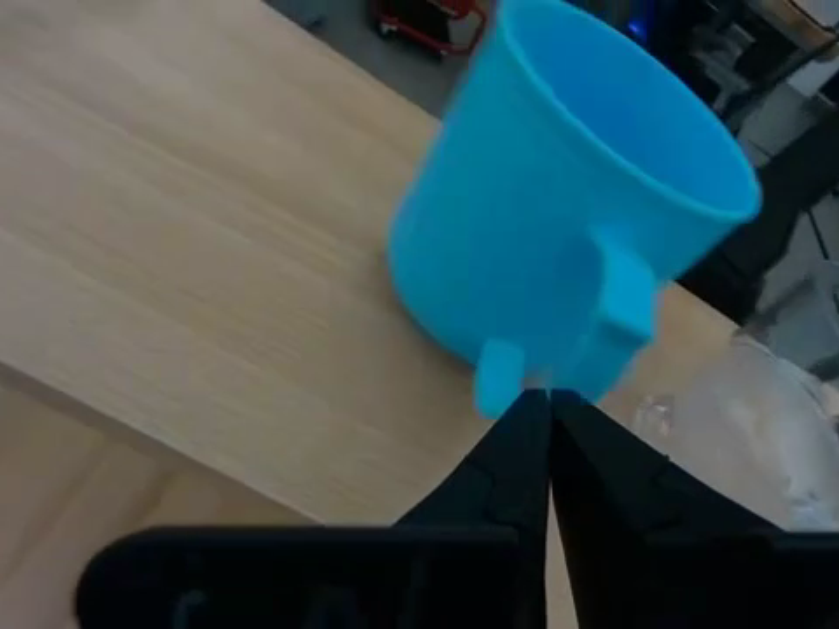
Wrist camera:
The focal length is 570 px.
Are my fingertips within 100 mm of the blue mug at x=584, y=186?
Yes.
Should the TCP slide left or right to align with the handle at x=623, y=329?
Confirmed: right.
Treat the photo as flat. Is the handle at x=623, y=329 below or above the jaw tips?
In the photo, the handle at x=623, y=329 is above the jaw tips.
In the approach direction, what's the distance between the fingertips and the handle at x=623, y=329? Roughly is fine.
0.01 m forward.
